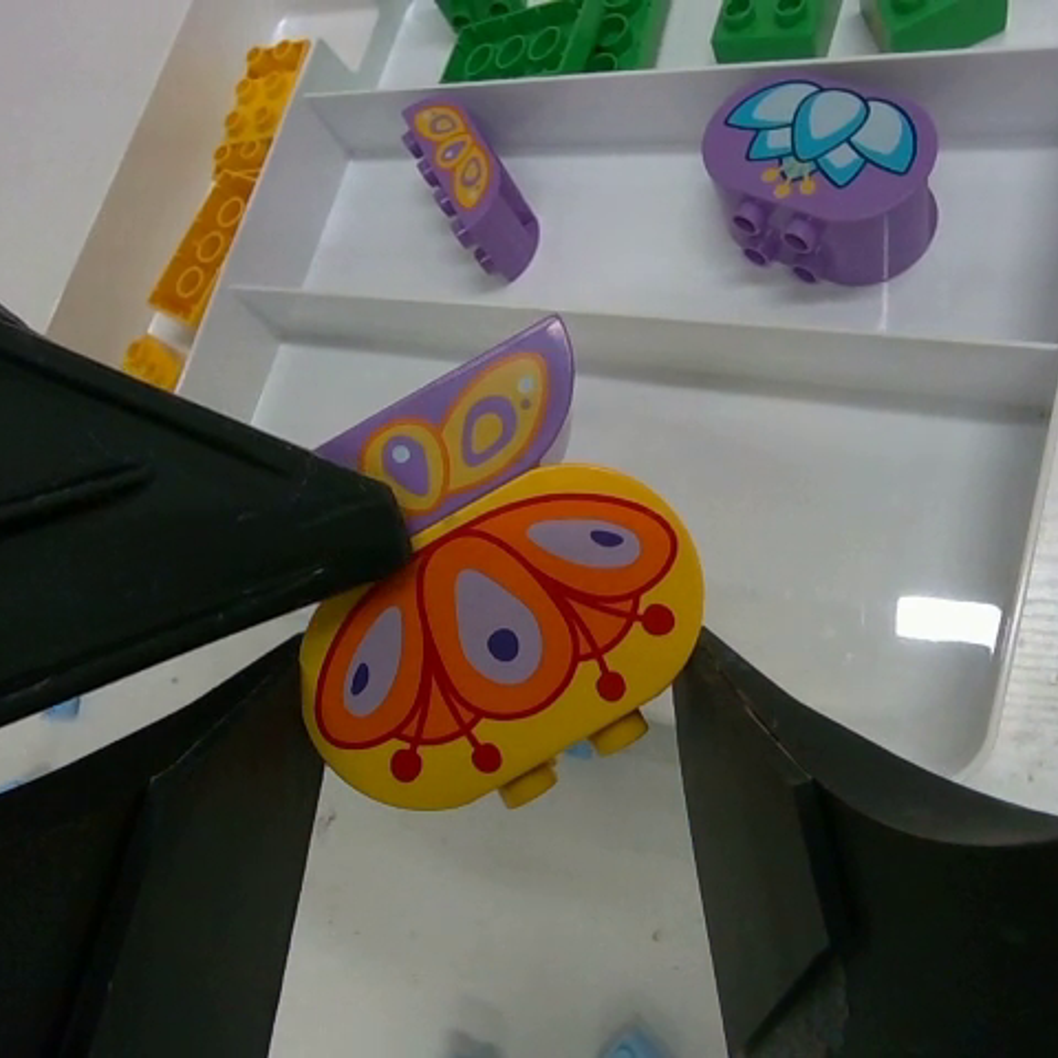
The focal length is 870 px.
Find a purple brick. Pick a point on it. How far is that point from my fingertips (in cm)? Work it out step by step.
Where the fingertips would meet: pixel (503, 648), depth ≈ 14.9 cm
Purple brick: pixel (472, 186), depth ≈ 27.2 cm
Ahead = object depth − fingertip depth = 27.2 − 14.9 = 12.3 cm
Right of the fingertips ≈ -1.4 cm
Down from the fingertips ≈ -12.9 cm
Total distance = √(ahead² + right² + down²) = √(12.3² + (-1.4)² + (-12.9)²) = 17.9 cm
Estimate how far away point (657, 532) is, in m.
0.13
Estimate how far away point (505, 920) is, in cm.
24.0
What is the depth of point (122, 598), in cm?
10.9
